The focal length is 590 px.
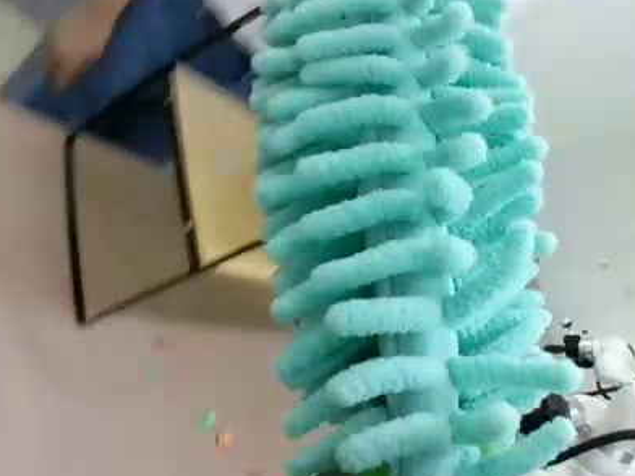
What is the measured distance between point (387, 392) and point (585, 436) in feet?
3.102

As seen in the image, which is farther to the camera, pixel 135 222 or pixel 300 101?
pixel 135 222

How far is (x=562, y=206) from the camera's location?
3.544 metres

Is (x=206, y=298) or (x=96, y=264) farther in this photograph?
(x=206, y=298)

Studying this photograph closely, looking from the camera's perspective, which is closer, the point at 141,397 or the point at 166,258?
the point at 141,397

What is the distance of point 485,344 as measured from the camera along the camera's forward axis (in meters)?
0.119

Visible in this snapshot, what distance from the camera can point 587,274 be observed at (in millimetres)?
3356

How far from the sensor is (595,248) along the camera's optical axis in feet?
11.041

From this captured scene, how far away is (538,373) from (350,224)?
49mm

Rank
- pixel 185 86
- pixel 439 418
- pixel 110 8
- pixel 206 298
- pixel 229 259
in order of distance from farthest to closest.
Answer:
pixel 206 298 → pixel 110 8 → pixel 185 86 → pixel 229 259 → pixel 439 418

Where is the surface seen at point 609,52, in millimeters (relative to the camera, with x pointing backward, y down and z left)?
(-2603, -959, -1446)

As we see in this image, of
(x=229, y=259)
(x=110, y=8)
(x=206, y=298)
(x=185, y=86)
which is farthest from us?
(x=206, y=298)

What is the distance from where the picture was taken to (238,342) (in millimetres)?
720

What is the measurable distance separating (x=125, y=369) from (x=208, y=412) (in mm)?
122

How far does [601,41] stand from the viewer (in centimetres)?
251.2

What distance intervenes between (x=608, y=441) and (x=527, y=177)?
0.900 meters

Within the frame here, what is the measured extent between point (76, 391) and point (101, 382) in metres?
0.032

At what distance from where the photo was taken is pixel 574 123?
10.344ft

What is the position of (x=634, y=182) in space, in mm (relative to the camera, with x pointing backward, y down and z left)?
(-3326, -373, -1988)

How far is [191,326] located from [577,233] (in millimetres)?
3314

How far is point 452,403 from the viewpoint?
0.111 meters

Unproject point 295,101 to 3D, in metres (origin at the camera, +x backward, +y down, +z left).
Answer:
(-0.129, -0.031, 0.005)

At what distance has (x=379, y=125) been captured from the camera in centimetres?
12.1
